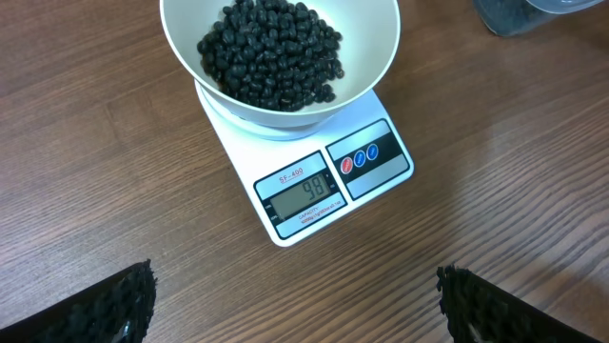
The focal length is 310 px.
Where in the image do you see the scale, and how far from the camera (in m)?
(327, 186), 0.276 m

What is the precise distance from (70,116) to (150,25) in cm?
11.7

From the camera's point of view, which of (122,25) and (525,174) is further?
(525,174)

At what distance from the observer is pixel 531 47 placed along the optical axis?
37.5 centimetres

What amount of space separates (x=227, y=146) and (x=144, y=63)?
12.6 cm

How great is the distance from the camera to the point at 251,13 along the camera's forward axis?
0.875 feet

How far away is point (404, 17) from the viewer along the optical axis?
357 millimetres

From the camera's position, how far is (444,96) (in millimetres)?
339

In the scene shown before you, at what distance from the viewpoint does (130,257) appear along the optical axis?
10.08 inches

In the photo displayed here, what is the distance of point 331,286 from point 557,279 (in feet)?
0.767

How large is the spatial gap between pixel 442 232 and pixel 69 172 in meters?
0.344

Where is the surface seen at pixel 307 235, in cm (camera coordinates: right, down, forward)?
(0.2, 5.5, 26.7)

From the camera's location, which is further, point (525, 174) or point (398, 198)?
point (525, 174)

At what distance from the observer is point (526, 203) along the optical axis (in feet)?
1.062

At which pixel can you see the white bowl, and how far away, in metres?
(181, 38), 0.217 metres

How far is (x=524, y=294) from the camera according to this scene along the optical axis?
300 mm

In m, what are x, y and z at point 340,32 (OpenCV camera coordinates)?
(0.032, -0.129, 0.285)

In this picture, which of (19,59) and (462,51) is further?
(462,51)

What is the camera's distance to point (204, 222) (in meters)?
0.271
